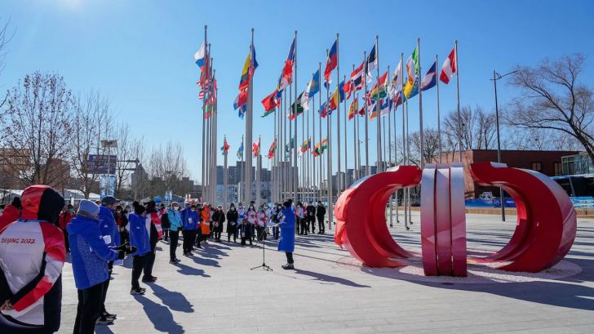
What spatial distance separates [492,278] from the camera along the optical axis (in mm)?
9617

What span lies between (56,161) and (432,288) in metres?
16.3

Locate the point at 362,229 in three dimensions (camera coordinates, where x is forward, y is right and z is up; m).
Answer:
(11.08, 1.76, -1.66)

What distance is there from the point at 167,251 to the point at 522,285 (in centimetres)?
1216

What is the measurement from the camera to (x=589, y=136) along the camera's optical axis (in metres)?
35.4

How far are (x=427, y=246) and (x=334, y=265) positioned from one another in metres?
3.05

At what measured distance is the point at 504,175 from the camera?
10.5 meters

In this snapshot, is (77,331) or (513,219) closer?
(77,331)

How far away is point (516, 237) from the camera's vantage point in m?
12.1

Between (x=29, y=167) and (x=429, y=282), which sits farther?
(x=29, y=167)

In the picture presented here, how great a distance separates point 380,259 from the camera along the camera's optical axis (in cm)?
1114

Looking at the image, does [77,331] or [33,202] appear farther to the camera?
[77,331]

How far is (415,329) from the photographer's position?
5844 mm

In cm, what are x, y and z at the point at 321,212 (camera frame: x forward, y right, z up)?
(2331, 140, -257)

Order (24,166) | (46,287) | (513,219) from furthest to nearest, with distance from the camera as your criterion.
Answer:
(513,219), (24,166), (46,287)

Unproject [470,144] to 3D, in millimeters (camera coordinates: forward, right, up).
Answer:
(62000, 25955, 3298)

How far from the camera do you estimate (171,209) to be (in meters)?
13.2

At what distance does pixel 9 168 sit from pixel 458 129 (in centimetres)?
2224

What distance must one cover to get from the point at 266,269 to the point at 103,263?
20.8 ft

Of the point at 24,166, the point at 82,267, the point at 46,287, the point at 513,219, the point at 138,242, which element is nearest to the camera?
the point at 46,287

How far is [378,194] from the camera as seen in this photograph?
12930mm

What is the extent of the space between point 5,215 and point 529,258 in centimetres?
1245

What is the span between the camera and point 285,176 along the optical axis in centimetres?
3559
